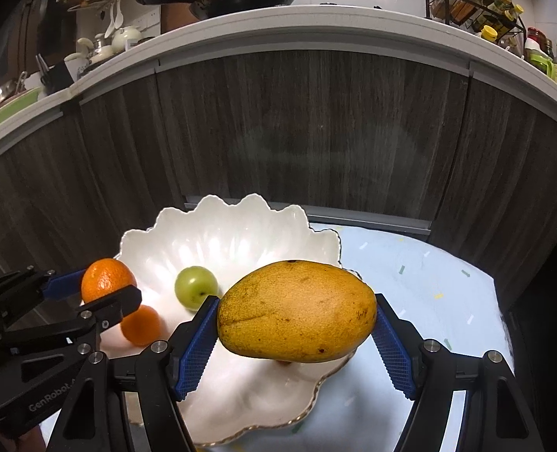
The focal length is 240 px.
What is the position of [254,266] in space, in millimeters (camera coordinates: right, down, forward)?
(-30, 51, 296)

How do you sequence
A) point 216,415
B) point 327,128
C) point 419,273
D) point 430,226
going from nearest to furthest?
point 216,415
point 419,273
point 327,128
point 430,226

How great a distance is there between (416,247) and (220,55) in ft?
1.498

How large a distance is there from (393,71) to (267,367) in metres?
0.434

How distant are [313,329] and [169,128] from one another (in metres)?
0.517

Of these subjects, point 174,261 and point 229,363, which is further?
point 174,261

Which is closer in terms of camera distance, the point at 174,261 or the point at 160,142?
the point at 174,261

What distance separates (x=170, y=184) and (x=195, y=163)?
0.358ft

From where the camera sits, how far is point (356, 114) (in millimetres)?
357

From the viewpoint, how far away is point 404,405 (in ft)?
0.494

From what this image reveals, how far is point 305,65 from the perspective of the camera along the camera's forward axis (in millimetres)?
326

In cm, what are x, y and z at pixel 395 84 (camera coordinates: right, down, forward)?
(18.4, -23.0, 30.4)

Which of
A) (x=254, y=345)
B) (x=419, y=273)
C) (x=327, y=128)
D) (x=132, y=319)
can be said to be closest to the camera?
(x=254, y=345)

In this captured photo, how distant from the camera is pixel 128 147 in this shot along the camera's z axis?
515mm

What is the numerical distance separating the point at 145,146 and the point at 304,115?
1.281ft

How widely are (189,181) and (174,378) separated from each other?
1.740 ft

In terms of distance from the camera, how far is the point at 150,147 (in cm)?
50.0

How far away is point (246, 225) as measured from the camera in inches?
12.11

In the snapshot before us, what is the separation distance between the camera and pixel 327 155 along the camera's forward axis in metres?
0.418

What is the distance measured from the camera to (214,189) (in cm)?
53.1

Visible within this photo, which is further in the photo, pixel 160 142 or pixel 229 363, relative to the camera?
pixel 160 142

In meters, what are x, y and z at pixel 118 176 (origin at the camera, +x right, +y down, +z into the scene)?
(-0.479, -0.150, 0.589)

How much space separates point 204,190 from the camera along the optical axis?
0.541 meters
